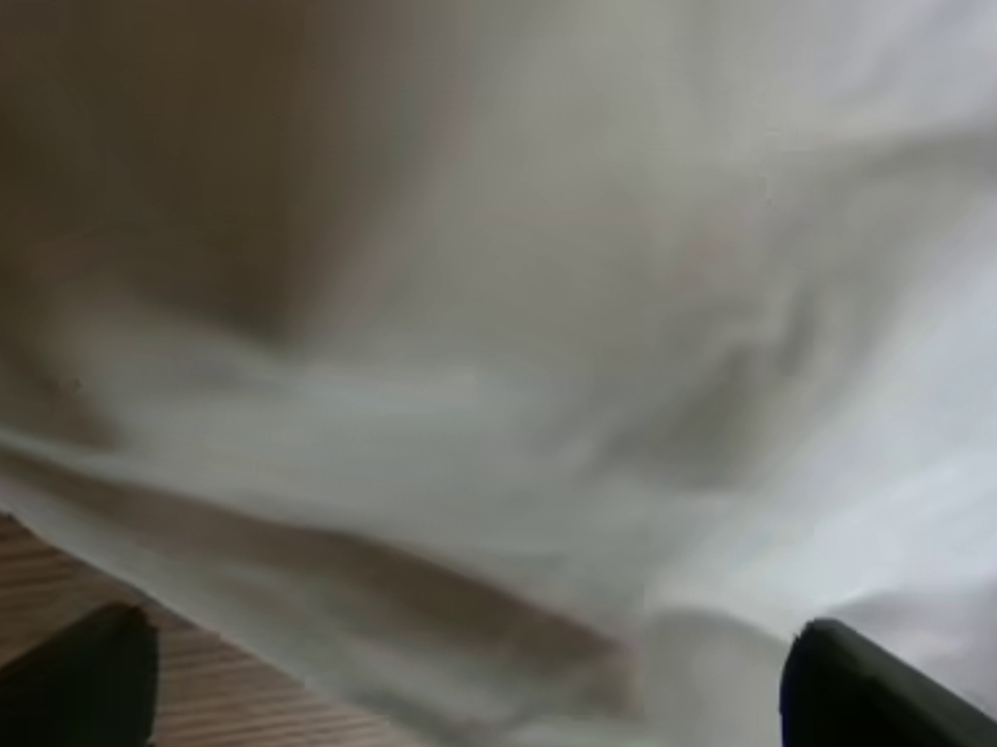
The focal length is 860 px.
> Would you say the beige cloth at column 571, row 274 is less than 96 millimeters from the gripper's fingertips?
Yes.
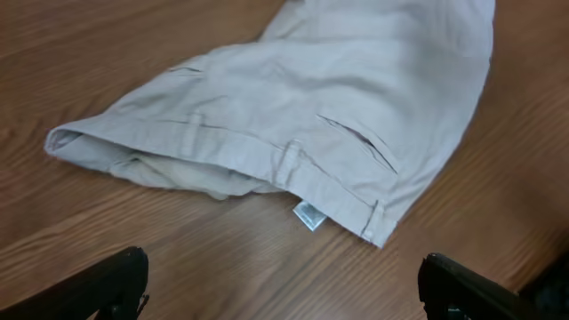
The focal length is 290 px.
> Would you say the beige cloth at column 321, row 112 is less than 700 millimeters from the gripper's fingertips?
Yes.
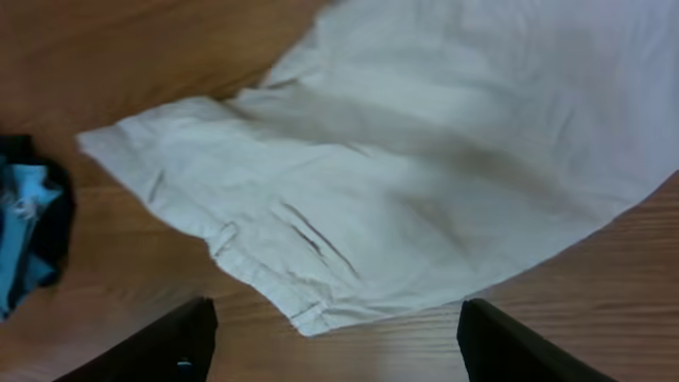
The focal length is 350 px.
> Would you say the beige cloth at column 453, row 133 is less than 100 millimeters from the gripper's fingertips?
No.
